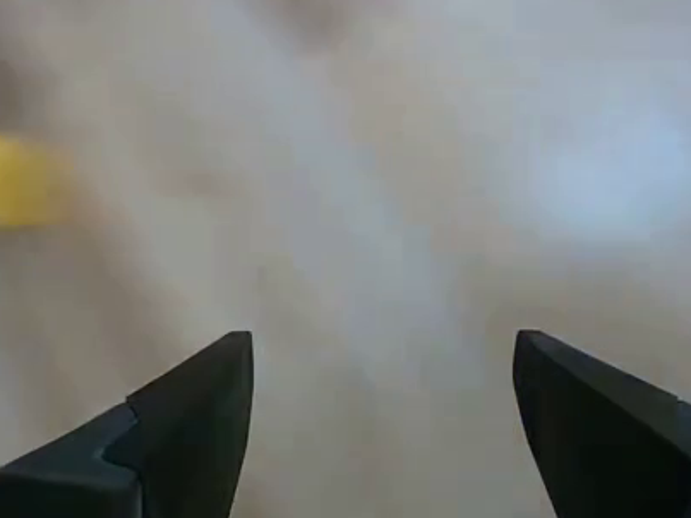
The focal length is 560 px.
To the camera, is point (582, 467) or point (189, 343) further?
point (189, 343)

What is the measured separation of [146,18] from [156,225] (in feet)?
0.277

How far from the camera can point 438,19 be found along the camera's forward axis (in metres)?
0.169

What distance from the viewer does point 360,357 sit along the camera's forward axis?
0.175m

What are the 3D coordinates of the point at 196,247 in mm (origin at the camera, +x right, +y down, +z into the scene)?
(-55, -4, 205)

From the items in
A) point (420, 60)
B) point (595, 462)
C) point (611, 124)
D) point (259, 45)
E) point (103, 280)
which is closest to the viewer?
point (595, 462)

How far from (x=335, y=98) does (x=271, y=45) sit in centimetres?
3.4

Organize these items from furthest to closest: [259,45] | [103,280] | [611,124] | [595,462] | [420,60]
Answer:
[103,280] > [259,45] > [420,60] > [611,124] > [595,462]

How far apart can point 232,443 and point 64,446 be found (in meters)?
0.032

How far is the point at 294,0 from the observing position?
7.51 inches

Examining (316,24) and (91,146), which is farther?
(91,146)

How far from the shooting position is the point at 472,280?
16.2cm

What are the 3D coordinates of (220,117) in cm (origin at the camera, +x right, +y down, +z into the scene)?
(-4.6, -5.2, 20.2)

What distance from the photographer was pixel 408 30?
17.3 centimetres

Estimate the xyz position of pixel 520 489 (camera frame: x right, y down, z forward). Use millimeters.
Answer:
(48, 64, 154)

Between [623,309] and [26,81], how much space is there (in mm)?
262

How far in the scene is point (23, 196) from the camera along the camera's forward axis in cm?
21.9

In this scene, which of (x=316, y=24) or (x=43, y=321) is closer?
(x=316, y=24)

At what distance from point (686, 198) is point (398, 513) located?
11.9 centimetres

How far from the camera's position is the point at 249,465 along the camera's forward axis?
0.627 ft

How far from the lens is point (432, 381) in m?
0.165

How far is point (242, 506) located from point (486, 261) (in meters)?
0.119

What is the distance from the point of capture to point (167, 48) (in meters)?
0.214
